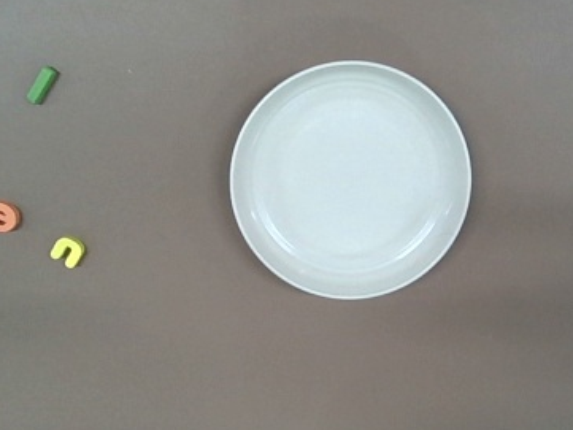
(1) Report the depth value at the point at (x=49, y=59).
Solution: 0.520m
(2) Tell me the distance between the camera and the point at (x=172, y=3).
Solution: 0.503m
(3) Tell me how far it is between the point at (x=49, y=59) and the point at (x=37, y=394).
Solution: 0.306m
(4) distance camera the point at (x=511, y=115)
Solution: 0.504m
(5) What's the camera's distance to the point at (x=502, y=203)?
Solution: 0.522m
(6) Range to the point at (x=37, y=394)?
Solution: 0.591m
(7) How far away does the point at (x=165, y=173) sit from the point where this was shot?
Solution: 0.535m
